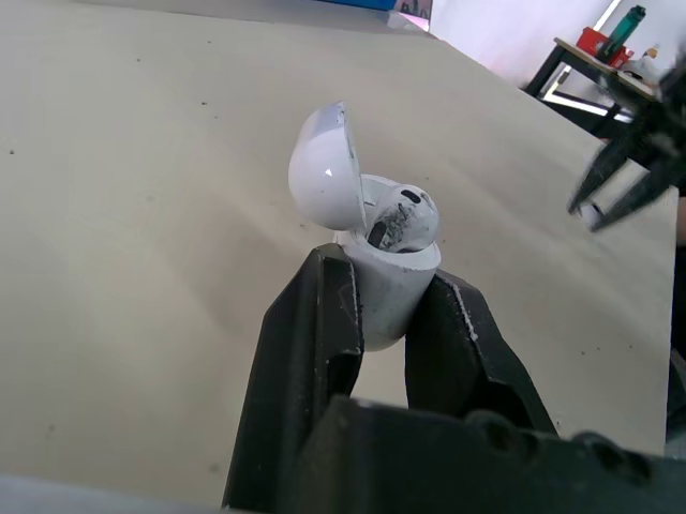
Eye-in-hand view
the open earbud case at [370, 251]/the spot at pixel [189, 295] farther from lens - the spot at pixel [189, 295]
the spot at pixel [416, 292] camera range - 8.2 centimetres
Euclidean the open earbud case at [370, 251]–the spot at pixel [416, 292] - 1.3 centimetres
the spot at pixel [64, 328] range from camera - 11.2 centimetres
